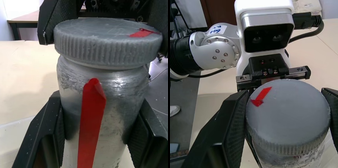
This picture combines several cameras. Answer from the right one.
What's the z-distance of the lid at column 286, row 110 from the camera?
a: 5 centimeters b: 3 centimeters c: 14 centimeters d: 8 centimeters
d
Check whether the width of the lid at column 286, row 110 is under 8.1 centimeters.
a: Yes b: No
a
